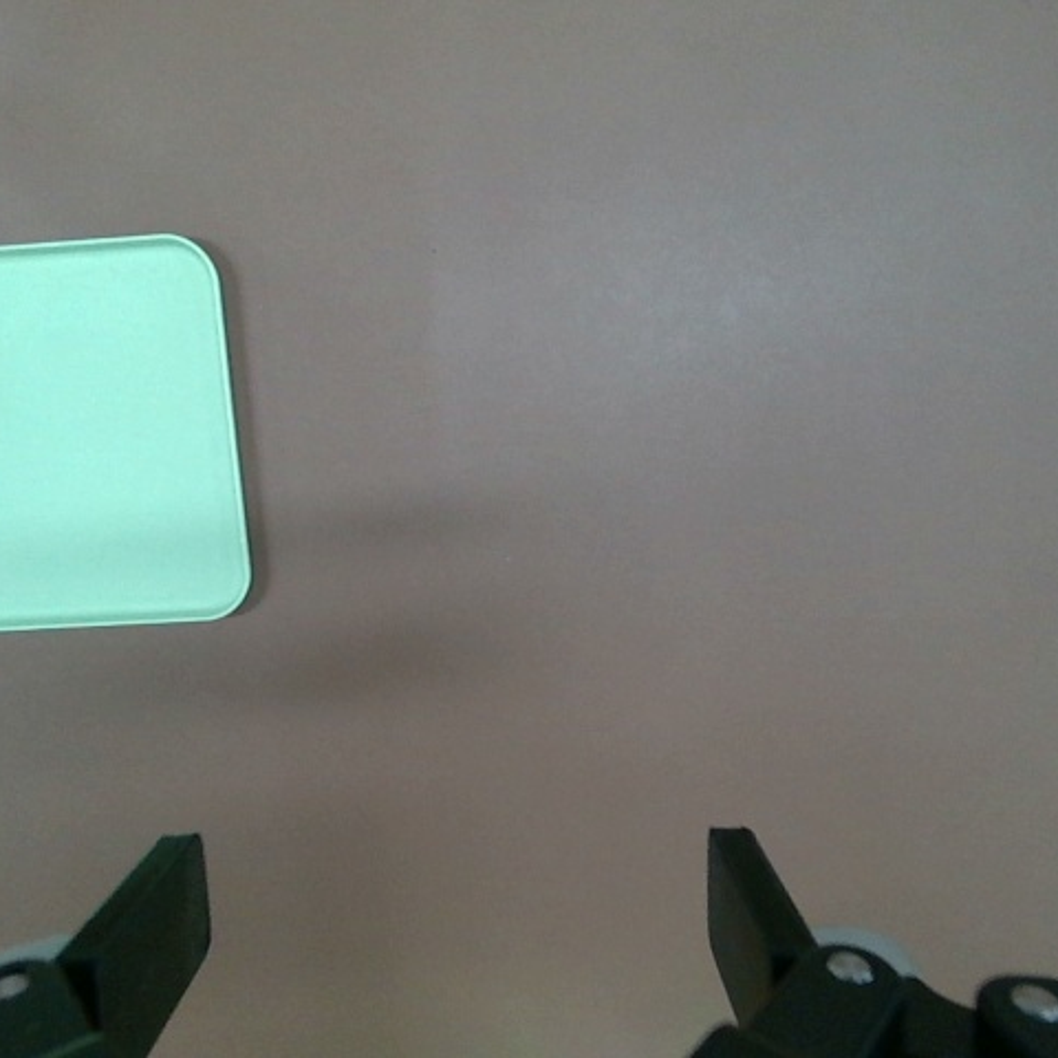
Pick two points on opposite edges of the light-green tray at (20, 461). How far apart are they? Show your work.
Real size ≈ 26.6 cm
Edges: (8, 248), (28, 626)
Apparent size = √((28 − 8)² + (626 − 248)²) = 379 px
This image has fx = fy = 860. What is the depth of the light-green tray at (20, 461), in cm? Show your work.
Depth = focal length × real size / apparent size = 860 × 26.6 / 379 = 60.4 cm
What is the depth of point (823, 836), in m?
0.628
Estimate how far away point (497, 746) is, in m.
0.625
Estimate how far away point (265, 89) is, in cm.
55.7
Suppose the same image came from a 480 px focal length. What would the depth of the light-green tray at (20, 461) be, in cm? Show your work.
Depth = focal length × real size / apparent size = 480 × 26.6 / 379 = 33.7 cm
